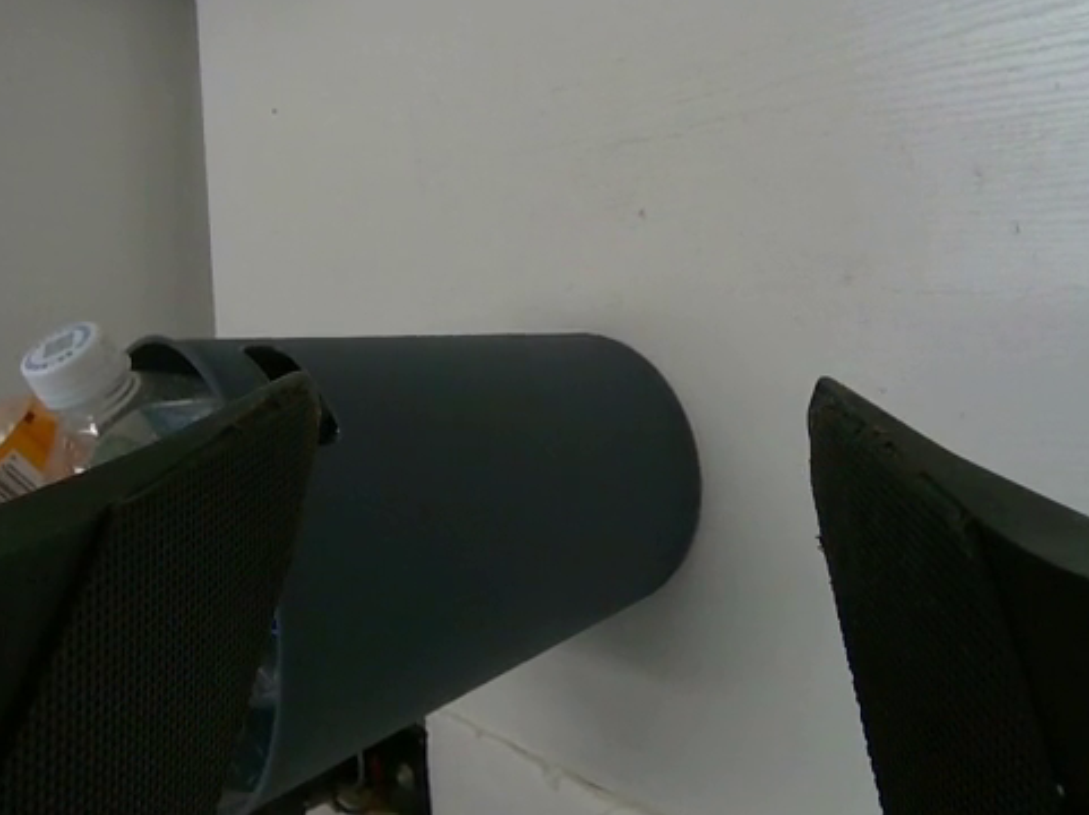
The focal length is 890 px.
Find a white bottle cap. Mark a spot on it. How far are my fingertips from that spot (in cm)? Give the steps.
Where the fingertips would meet: pixel (560, 397), depth ≈ 14.9 cm
White bottle cap: pixel (71, 365), depth ≈ 31.2 cm
Forward = object depth - fingertip depth = 31.2 - 14.9 = 16.3 cm
Right of the fingertips ≈ -18.1 cm
Down from the fingertips ≈ 0.7 cm
Distance = √(forward² + right² + down²) = √(16.3² + (-18.1)² + 0.7²) = 24.4 cm
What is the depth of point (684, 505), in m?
0.467
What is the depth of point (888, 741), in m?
0.109
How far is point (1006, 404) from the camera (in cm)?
36.1
